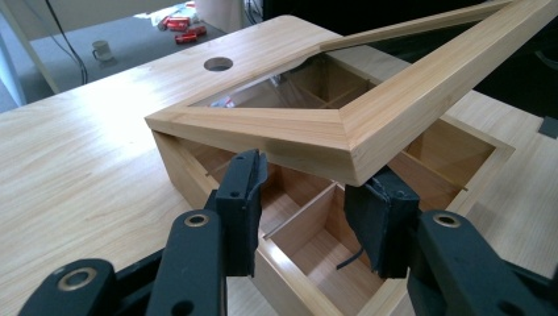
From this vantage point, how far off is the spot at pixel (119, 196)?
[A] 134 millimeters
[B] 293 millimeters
B
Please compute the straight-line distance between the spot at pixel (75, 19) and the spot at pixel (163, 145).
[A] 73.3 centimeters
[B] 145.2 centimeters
B
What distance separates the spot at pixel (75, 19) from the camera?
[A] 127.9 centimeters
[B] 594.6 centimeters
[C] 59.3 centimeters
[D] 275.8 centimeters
A
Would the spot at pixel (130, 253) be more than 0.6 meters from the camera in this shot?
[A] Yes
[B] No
B
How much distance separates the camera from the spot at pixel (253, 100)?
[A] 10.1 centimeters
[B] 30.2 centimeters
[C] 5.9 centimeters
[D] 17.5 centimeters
B
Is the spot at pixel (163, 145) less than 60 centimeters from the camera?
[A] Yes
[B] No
A
